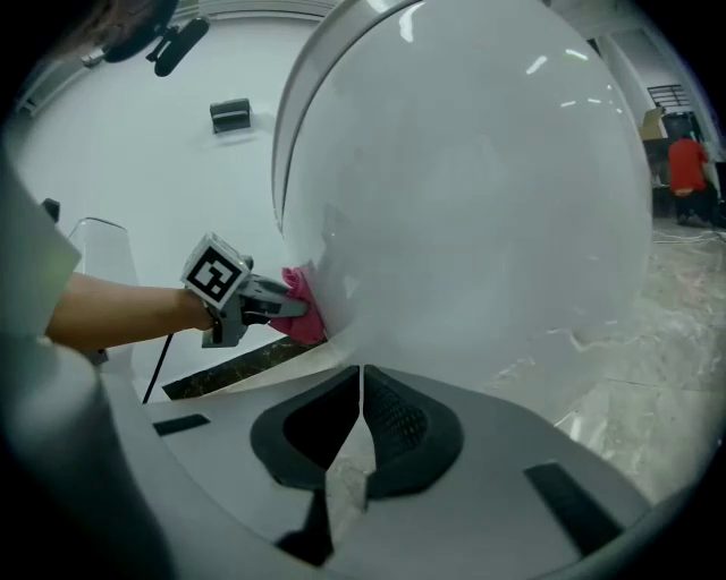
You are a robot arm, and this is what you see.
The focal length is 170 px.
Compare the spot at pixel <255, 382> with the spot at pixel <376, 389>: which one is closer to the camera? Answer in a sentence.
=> Of the spot at pixel <255, 382> and the spot at pixel <376, 389>, nearest the camera position is the spot at pixel <376, 389>.
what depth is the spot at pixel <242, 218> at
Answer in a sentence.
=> The z-distance from the camera to the spot at pixel <242, 218> is 51.5 cm.
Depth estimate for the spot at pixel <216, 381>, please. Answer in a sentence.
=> From the lens, the spot at pixel <216, 381> is about 46.2 cm away.
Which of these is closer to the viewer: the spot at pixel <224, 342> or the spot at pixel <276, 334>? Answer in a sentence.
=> Of the spot at pixel <224, 342> and the spot at pixel <276, 334>, nearest the camera position is the spot at pixel <224, 342>.
